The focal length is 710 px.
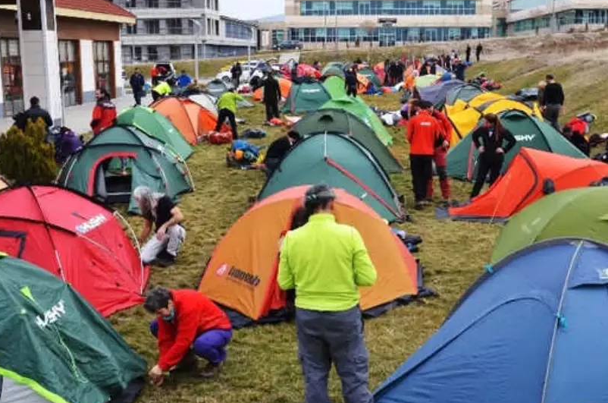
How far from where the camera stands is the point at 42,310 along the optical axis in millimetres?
5407

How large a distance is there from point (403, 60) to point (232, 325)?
49139 millimetres

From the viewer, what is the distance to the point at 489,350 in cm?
508

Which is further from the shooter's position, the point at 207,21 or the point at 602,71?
the point at 207,21

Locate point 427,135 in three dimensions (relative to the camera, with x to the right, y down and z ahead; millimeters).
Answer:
(2102, -1117, 12038)

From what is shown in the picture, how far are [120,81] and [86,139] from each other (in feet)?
53.3

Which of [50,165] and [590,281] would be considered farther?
[50,165]

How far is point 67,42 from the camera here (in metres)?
29.0

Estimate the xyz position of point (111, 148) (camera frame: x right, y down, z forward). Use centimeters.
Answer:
(-340, -94, 1263)

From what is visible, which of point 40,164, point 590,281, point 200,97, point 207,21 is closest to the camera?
point 590,281

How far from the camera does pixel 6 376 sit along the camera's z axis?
16.2 ft

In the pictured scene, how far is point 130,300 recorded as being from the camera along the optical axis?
823cm

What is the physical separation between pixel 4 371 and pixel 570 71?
31.5 metres

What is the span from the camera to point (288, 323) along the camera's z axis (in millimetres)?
7696

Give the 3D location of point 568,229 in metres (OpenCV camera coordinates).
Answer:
(2.95, 0.31, 7.87)

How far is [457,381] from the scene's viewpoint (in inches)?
202

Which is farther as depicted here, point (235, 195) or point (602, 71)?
point (602, 71)

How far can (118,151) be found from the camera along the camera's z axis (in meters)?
12.6

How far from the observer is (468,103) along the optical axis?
793 inches

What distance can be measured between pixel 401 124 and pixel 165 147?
34.8 ft

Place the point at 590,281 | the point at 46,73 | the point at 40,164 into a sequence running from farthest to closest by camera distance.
the point at 46,73, the point at 40,164, the point at 590,281

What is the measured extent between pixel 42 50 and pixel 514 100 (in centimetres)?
1278

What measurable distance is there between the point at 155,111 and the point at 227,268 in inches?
455
